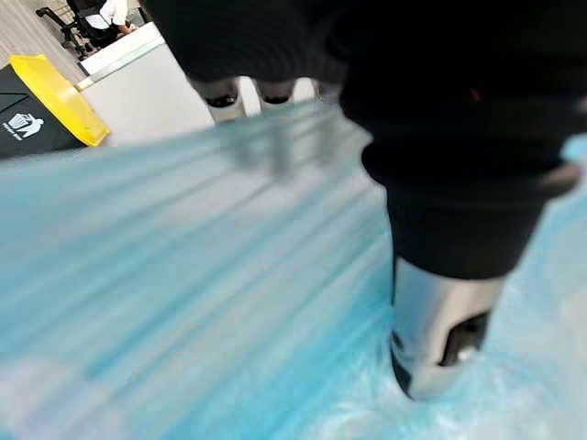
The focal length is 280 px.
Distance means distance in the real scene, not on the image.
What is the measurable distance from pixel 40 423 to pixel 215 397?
0.074 metres

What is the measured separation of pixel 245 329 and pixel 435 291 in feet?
0.346

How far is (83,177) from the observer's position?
113 mm

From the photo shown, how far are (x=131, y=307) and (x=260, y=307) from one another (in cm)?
6.3

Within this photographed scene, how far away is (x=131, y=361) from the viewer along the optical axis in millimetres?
128

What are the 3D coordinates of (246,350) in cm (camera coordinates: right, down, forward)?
(-2.9, 6.4, 14.6)

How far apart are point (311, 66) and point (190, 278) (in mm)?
116

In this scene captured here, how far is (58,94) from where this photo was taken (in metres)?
0.971

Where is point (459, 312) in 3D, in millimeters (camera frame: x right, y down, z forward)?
(42, 23, 75)

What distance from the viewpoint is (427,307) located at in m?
0.078

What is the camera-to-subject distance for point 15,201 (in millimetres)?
104

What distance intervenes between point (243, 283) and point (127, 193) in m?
0.075

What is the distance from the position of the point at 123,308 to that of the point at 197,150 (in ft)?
0.275

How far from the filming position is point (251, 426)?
13.7cm

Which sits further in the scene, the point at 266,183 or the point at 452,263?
the point at 266,183

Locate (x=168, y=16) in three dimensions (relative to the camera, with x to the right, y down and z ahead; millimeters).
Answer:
(-35, -55, 72)

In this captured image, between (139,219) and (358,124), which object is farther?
(139,219)

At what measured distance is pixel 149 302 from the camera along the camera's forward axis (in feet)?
0.448

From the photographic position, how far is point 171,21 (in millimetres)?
74

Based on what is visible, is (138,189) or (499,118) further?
(138,189)

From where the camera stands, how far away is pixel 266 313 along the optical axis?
0.153 meters
